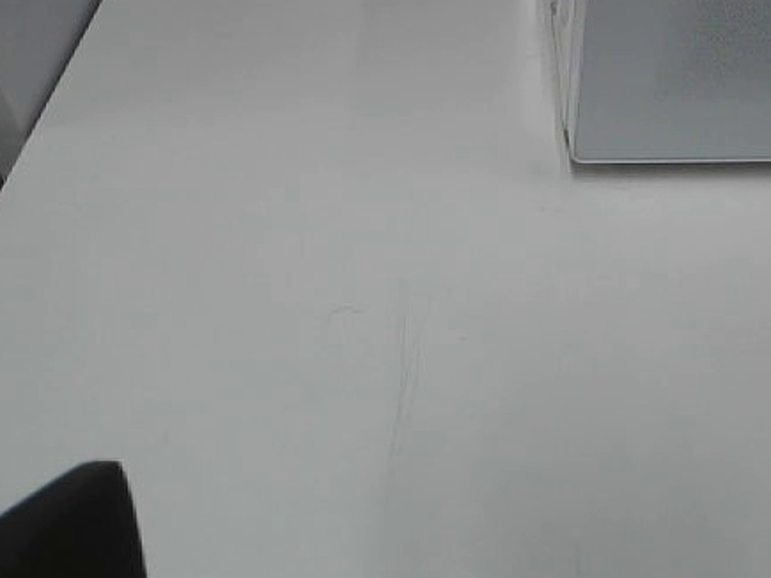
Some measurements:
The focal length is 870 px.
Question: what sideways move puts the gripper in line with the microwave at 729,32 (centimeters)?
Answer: Roughly 12.9 cm right for the microwave at 729,32.

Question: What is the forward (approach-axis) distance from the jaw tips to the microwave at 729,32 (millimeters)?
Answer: Something like 376 mm.

